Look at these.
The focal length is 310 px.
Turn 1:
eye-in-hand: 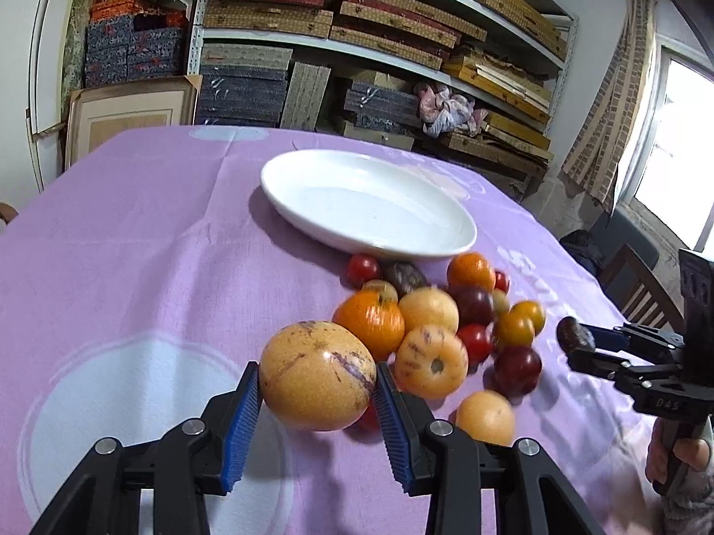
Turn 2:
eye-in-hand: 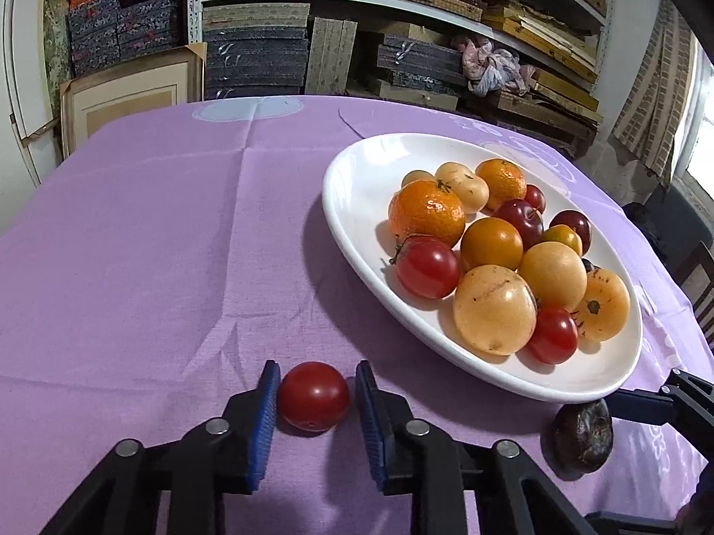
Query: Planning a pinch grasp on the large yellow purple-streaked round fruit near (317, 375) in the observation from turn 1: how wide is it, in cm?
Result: 4.2
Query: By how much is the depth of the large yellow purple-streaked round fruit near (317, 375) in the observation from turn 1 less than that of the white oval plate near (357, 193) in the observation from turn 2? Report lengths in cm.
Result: 9.5
